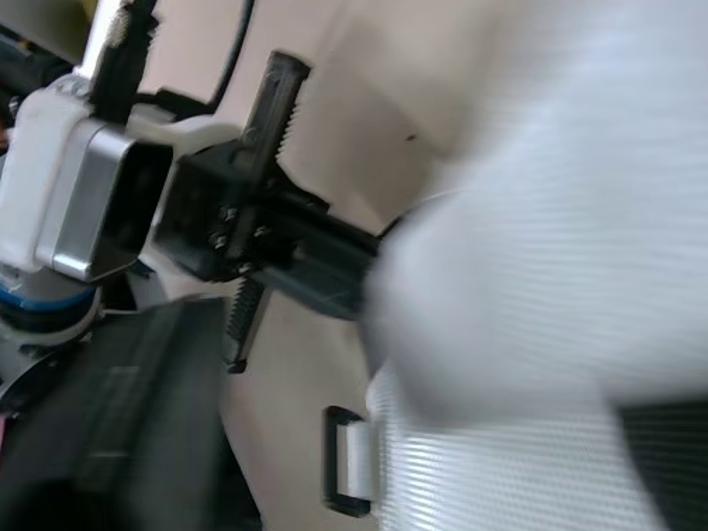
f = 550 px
point x=308, y=42 or point x=707, y=355 farther away: point x=308, y=42
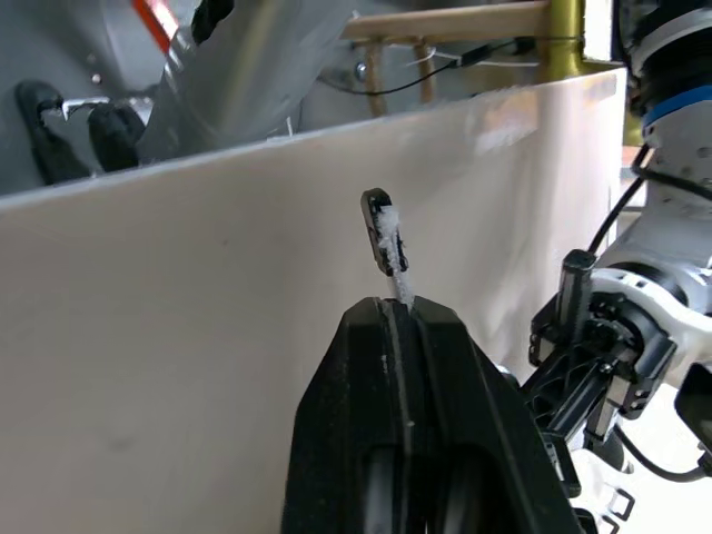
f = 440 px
point x=422, y=491 or point x=590, y=326 farther away: point x=590, y=326
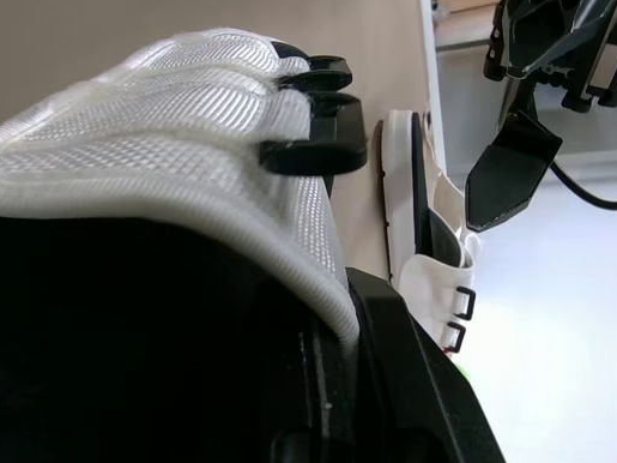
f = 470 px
point x=380, y=402 or point x=576, y=62 farther away: point x=576, y=62
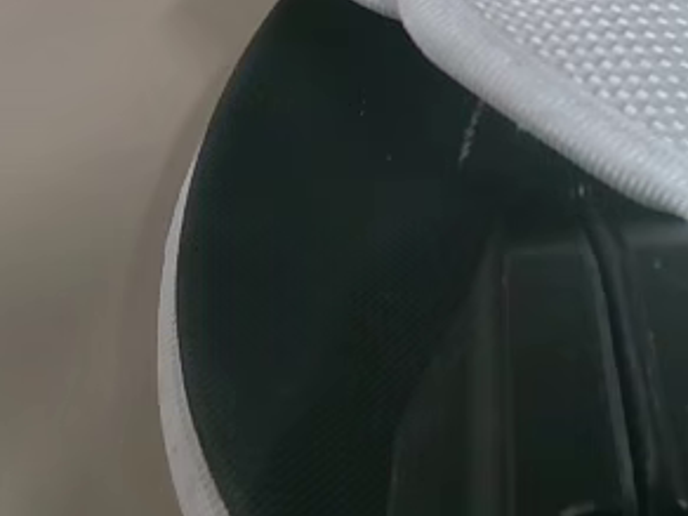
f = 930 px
point x=561, y=283 or point x=227, y=274 farther away: point x=227, y=274
